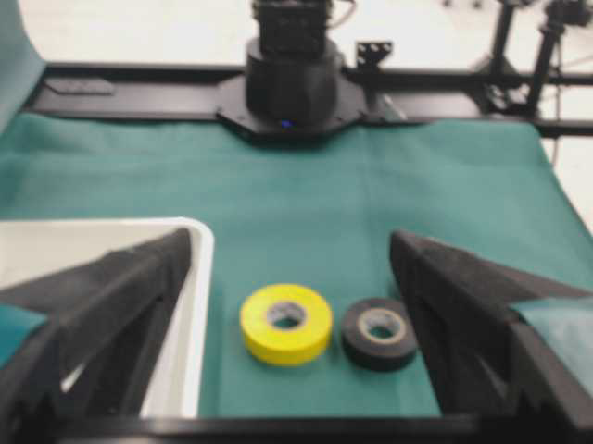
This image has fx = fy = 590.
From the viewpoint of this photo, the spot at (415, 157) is 0.734 m away.
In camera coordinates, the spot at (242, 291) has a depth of 0.537 m.
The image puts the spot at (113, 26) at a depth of 2.916 m.
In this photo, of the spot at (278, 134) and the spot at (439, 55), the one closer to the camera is the spot at (278, 134).
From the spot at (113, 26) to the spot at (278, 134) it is 2.488 m.
